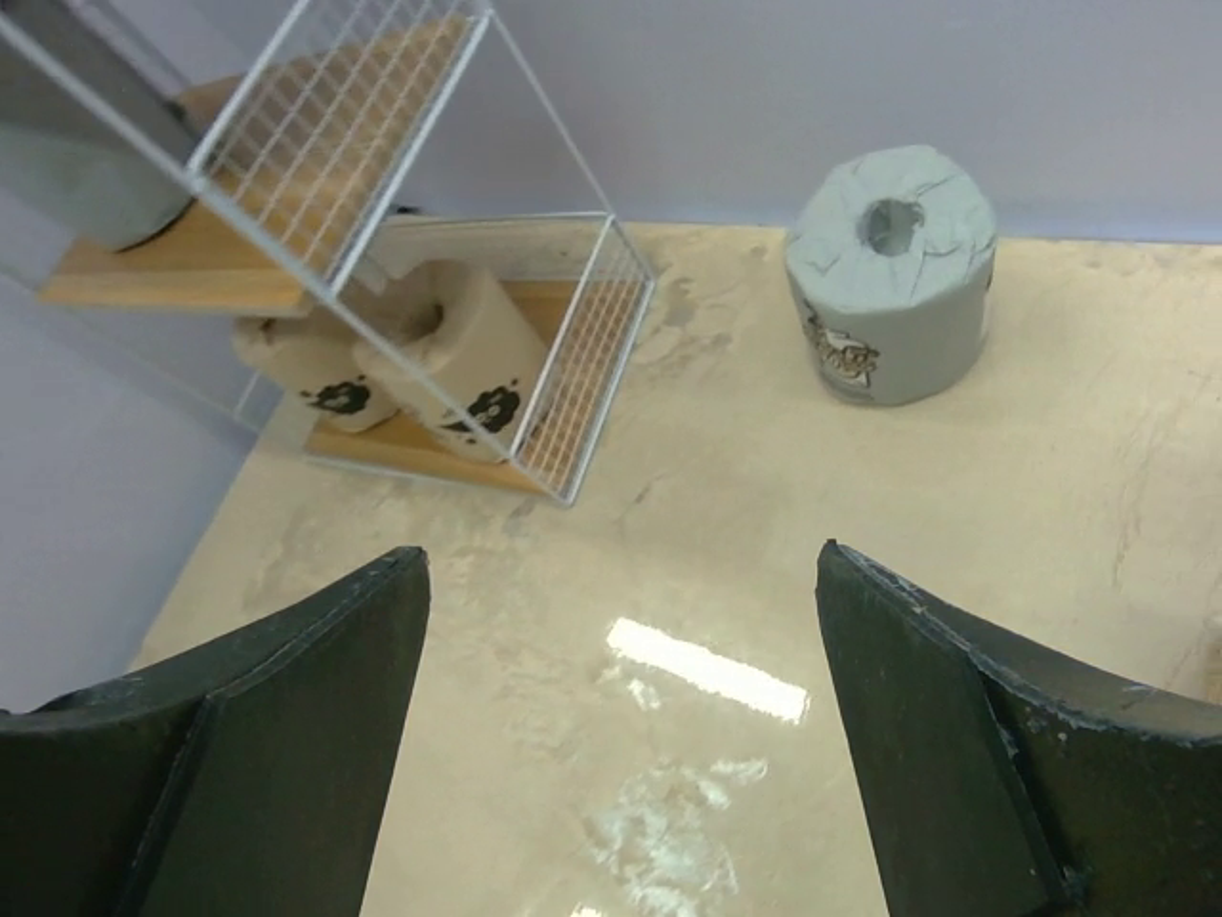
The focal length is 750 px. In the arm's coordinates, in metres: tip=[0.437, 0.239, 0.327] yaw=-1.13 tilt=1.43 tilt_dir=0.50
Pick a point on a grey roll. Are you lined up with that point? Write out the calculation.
Grey roll: pixel (892, 243)
Spot straight below the gripper: (867, 779)
Gap right in the picture: about 0.071 m
Gap up in the picture: about 0.249 m
Picture right, in the arm's axes = (cos(yaw), sin(yaw)) = (cos(-1.13), sin(-1.13)) = (0.427, -0.904)
Picture up, in the arm's axes = (-sin(yaw), cos(yaw)) = (0.904, 0.427)
Move = gap right * picture right + gap up * picture up = 0.071 * (0.427, -0.904) + 0.249 * (0.904, 0.427) = (0.255, 0.042) m
Target = tip + move = (0.437, 0.239) + (0.255, 0.042) = (0.692, 0.281) m
Distance to move = sqrt(0.255^2 + 0.042^2) = 0.258 m
Lined up (within 0.02 m)? 0.258 >= 0.02, so no
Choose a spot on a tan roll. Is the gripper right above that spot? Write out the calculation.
Tan roll: pixel (478, 348)
Spot straight below the gripper: (867, 779)
Gap right in the picture: about -0.188 m
Gap up in the picture: about 0.259 m
Picture right, in the arm's axes = (cos(yaw), sin(yaw)) = (cos(-1.13), sin(-1.13)) = (0.427, -0.904)
Picture up, in the arm's axes = (-sin(yaw), cos(yaw)) = (0.904, 0.427)
Move = gap right * picture right + gap up * picture up = -0.188 * (0.427, -0.904) + 0.259 * (0.904, 0.427) = (0.154, 0.281) m
Target = tip + move = (0.437, 0.239) + (0.154, 0.281) = (0.591, 0.520) m
Distance to move = sqrt(0.154^2 + 0.281^2) = 0.320 m
Lined up (within 0.02 m)? 0.320 >= 0.02, so no
